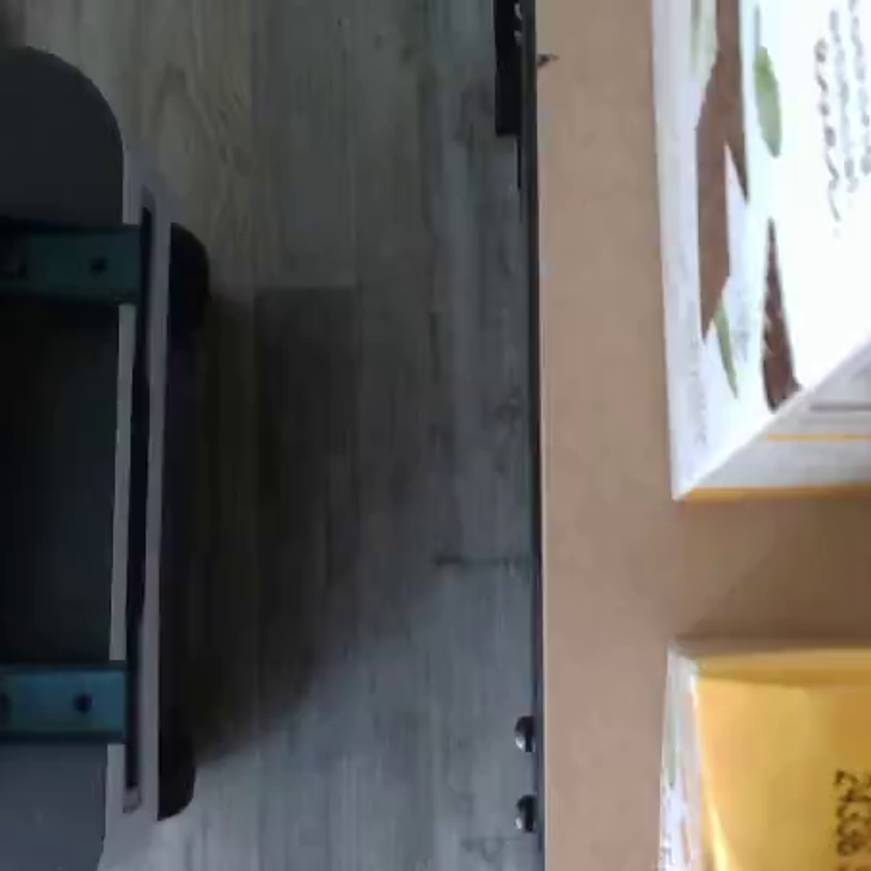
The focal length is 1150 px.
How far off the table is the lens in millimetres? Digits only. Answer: 264
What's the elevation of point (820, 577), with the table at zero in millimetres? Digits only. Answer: 0
